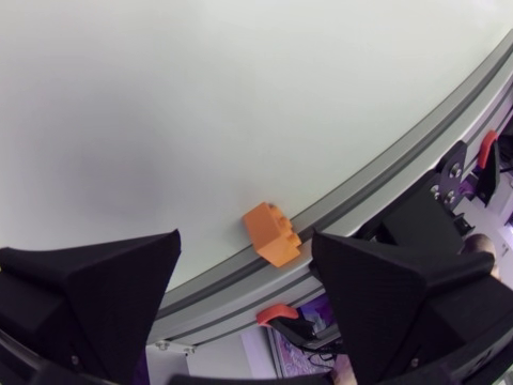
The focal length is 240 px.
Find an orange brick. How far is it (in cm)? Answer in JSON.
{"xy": [271, 232], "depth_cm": 14.4}
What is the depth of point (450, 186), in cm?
14.9
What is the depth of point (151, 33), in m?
0.086
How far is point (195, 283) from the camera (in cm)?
19.0
